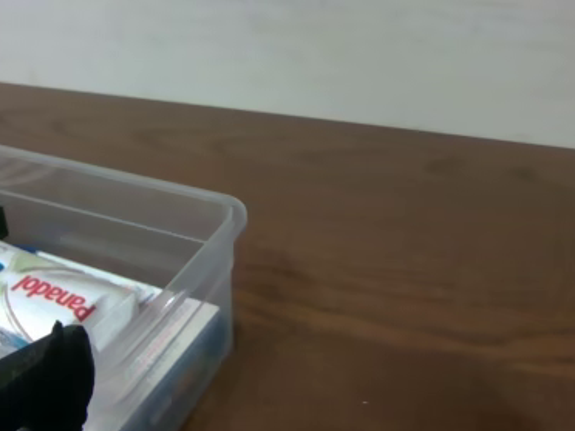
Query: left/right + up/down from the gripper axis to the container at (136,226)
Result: left 13.0 centimeters / down 8.4 centimeters
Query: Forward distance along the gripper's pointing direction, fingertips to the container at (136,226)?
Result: 20.6 centimeters
